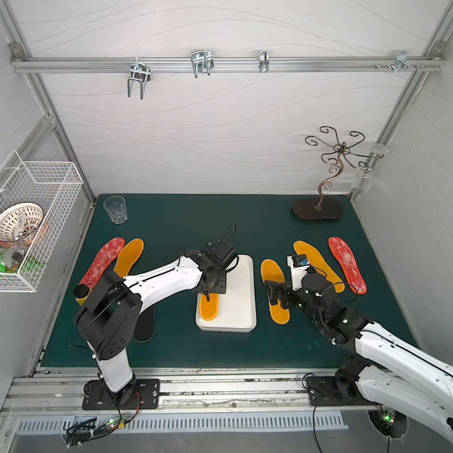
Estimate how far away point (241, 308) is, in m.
0.912
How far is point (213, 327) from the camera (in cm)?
84.6
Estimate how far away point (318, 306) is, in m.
0.633
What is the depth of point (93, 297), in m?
0.491
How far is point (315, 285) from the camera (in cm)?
62.1
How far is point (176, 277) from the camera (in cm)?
56.8
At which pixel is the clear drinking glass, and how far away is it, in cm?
(115, 205), 115.9 cm
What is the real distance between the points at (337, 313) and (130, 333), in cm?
45.4
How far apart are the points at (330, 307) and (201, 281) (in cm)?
29.7
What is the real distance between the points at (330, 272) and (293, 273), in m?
0.340
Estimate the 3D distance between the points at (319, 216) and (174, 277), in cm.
81.3
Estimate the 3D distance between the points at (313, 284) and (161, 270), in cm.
34.5
